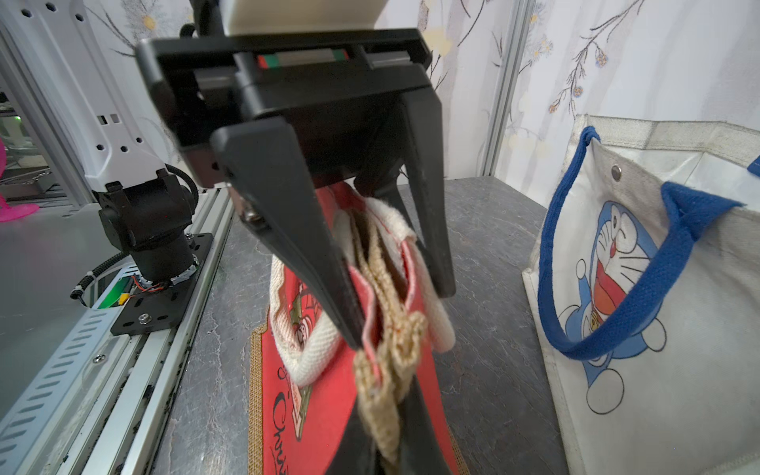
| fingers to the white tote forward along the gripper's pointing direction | 2.9 in |
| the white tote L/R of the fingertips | Right |
